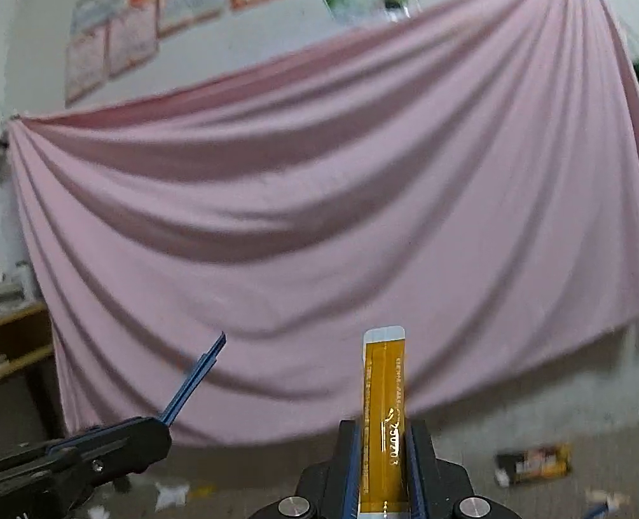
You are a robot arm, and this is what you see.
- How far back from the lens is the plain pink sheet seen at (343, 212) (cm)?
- 91.2cm
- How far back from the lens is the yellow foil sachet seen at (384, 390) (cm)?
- 12.6cm
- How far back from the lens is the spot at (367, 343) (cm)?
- 14.2cm
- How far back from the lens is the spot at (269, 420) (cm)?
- 91.0cm
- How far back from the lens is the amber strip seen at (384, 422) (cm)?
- 11.6cm
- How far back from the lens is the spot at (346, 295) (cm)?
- 91.4cm
